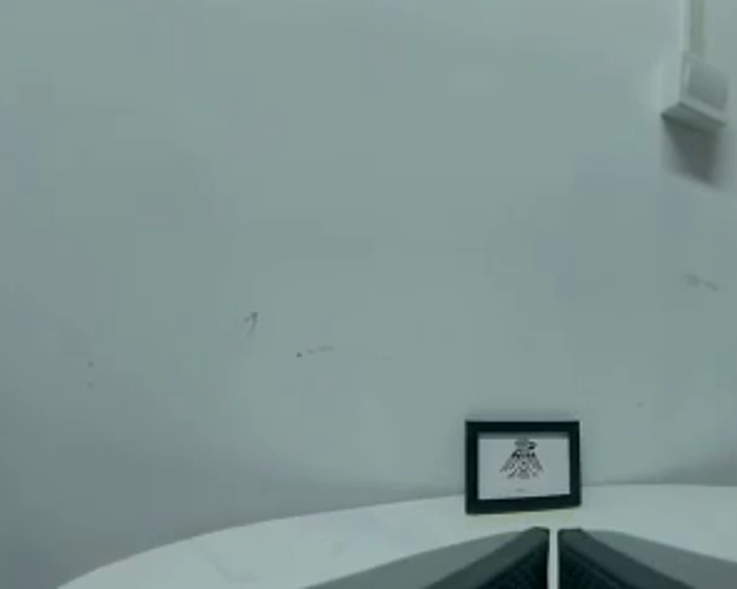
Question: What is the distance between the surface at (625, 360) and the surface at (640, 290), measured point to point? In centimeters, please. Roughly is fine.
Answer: Roughly 10 centimeters.

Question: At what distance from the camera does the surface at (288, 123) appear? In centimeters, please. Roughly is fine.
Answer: Roughly 46 centimeters.

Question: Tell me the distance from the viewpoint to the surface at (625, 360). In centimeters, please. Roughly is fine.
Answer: Roughly 41 centimeters.

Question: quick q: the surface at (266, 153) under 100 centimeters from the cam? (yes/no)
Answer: Yes.

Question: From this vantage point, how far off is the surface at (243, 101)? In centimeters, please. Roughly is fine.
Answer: Roughly 46 centimeters.

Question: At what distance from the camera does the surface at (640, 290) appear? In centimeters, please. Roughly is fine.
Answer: Roughly 40 centimeters.

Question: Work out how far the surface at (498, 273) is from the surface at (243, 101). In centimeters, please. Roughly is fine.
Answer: Roughly 36 centimeters.

